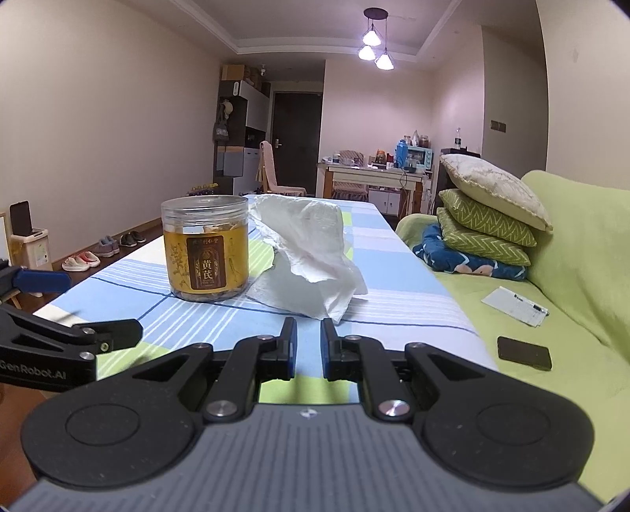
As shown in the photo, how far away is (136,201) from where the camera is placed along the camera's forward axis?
2.968 m

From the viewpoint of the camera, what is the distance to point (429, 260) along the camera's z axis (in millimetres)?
1140

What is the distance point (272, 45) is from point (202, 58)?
1177mm

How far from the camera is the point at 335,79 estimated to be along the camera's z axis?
14.006 feet

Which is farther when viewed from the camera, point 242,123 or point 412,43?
point 242,123

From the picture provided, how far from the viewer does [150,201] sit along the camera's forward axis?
3248mm

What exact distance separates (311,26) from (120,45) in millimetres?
2789

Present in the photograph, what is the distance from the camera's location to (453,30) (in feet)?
7.545

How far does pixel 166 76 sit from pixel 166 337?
4039 millimetres

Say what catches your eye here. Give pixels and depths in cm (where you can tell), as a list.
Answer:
- black phone (524, 353): 56.6 cm
- green sofa (571, 244)
- pen (537, 308): 77.3 cm

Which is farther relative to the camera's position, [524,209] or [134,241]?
[134,241]

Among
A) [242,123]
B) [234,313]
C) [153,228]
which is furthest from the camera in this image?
[242,123]

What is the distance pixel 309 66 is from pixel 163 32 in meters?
2.979

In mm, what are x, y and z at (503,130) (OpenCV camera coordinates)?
(1851, -1216, 2189)

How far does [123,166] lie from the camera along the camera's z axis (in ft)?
8.572

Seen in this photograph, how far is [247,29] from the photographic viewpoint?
11.739ft

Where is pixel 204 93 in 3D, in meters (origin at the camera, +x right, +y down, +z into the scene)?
(-1.735, -2.680, 4.048)

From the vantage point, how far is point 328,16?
3.054 meters
